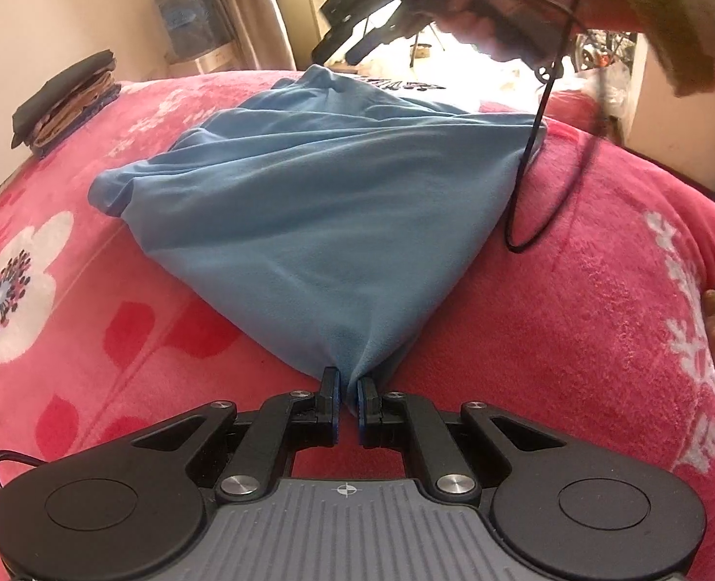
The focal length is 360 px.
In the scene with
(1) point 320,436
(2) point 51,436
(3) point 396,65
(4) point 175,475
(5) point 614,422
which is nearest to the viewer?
(4) point 175,475

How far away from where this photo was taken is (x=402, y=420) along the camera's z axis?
0.095 metres

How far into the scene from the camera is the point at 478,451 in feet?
0.259

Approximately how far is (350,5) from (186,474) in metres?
0.305

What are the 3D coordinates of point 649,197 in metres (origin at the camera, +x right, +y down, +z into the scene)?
(0.231, -0.073, 0.212)

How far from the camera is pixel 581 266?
0.184 m

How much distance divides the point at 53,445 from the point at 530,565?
0.259m

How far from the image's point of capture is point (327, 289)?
168mm

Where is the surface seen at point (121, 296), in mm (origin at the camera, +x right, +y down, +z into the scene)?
(-170, 4, 224)

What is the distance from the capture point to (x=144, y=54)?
1.257 metres

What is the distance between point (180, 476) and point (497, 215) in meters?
0.183

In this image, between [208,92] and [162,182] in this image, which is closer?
[162,182]

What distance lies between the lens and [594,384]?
0.146 m

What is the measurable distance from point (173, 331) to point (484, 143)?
220mm

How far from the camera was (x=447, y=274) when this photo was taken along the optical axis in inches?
6.57

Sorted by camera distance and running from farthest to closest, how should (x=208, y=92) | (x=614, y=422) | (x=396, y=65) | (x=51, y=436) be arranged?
(x=396, y=65), (x=208, y=92), (x=51, y=436), (x=614, y=422)

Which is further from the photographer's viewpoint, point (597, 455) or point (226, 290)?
point (226, 290)

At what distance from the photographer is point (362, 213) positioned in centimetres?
18.9

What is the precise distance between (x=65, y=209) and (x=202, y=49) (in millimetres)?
1457

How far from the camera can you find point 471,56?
5.582 feet

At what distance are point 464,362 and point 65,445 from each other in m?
0.242

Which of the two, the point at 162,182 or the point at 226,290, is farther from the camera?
the point at 162,182

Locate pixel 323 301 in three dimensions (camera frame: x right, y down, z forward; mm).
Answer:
(-15, 5, 164)
